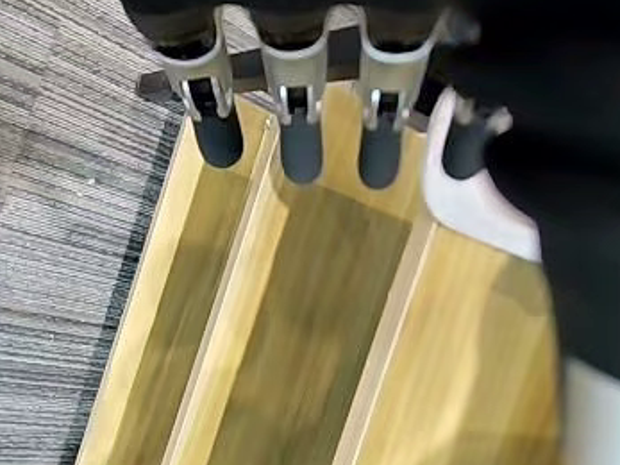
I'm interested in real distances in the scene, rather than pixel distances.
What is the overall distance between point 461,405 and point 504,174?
29.1 centimetres

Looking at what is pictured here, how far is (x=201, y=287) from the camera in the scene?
60.1cm

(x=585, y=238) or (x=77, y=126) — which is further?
(x=77, y=126)

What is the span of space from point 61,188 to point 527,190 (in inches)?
24.41

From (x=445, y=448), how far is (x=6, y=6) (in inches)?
21.75

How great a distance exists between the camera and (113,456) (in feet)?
1.935

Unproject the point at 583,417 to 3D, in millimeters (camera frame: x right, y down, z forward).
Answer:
(39, 27, 75)

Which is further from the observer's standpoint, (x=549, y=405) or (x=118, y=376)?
(x=118, y=376)

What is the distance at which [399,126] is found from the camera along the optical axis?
151 mm

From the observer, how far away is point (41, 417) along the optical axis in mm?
649

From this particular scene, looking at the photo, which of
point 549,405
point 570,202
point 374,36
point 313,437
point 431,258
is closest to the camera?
point 570,202

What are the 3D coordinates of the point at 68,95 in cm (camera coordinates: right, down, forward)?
(-23.9, -13.6, 60.6)

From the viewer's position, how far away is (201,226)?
23.36 inches

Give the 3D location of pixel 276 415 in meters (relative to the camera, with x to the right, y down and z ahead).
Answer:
(-0.027, 0.153, 0.459)

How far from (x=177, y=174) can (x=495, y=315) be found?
370 mm

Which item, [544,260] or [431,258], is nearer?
[544,260]

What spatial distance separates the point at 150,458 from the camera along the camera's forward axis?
0.604m

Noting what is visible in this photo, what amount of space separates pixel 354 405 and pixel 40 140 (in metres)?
0.456

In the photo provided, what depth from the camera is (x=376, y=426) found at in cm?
29.8

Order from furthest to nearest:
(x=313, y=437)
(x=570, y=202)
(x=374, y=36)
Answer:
(x=313, y=437), (x=374, y=36), (x=570, y=202)

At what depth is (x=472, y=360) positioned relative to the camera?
12.79 inches

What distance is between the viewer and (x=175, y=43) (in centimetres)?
12.5
